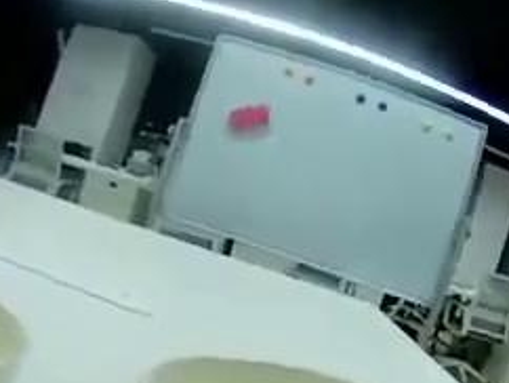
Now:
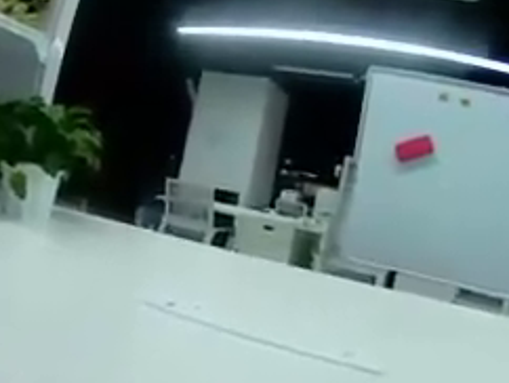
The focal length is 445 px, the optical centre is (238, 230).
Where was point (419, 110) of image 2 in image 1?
[261, 81]
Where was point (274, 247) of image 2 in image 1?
[117, 204]
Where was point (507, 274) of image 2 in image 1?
[337, 252]
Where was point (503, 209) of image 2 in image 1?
[332, 185]
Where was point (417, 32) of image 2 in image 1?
[294, 13]
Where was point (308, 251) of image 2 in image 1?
[145, 210]
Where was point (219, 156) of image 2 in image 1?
[80, 110]
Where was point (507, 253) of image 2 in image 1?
[332, 228]
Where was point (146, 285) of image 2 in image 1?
out of view
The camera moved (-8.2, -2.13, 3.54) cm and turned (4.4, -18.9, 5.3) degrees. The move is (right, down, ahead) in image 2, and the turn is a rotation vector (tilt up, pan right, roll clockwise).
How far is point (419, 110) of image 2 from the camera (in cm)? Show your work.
Same point in image 1: (261, 81)
Lens distortion: too large to triangulate
Estimated depth: about 119.7 cm
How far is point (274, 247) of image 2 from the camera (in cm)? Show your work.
Same point in image 1: (117, 204)
Lens distortion: small
Corrected for the turn = (117, 204) rotated by (-4.4, 18.9, -5.3) degrees = (266, 243)
Parallax in x = 266 - 274 = -8 px, too small to triangulate
Estimated depth: about 326.1 cm
